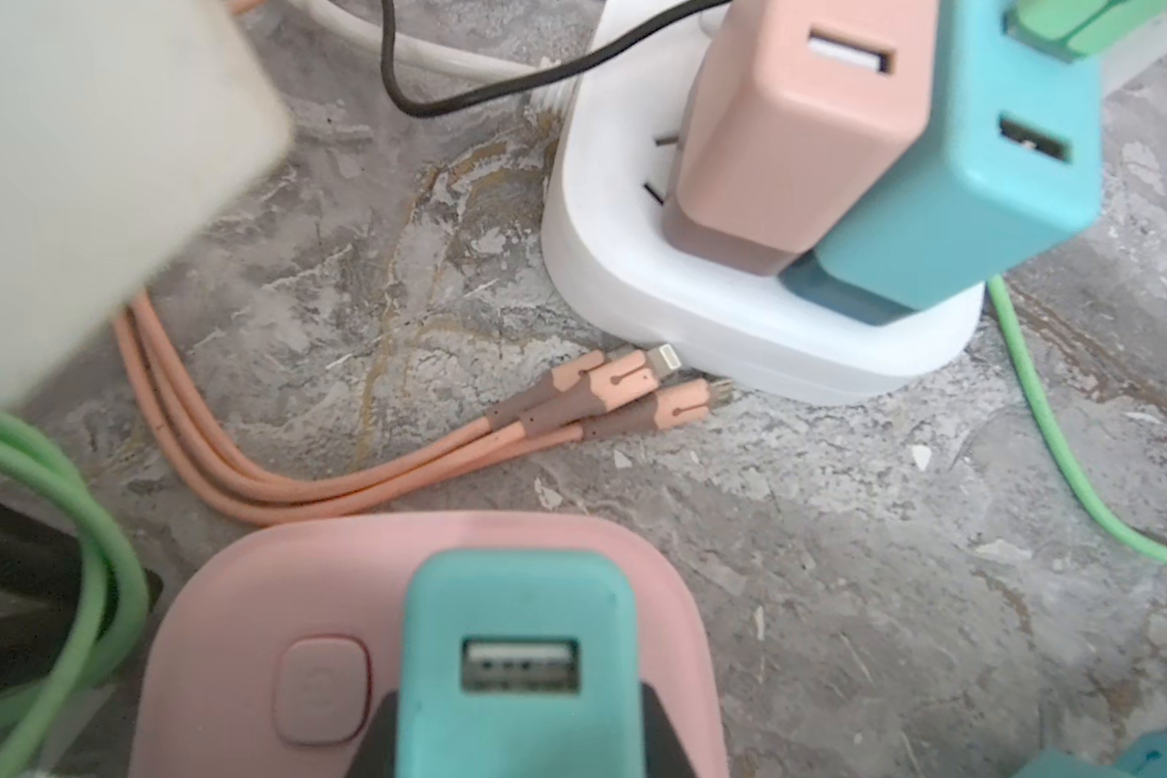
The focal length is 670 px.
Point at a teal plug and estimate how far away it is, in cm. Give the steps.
Position in the image: (517, 734)
Endpoints: (397, 753), (644, 753)
Apparent size = 644 - 397 = 247 px
Physical size ≈ 2.5 cm
Depth = focal length · physical size / apparent size = 670 · 2.5 / 247 = 6.8 cm
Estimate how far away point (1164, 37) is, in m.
0.118
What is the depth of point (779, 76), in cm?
9.3
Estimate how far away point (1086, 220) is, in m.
0.098
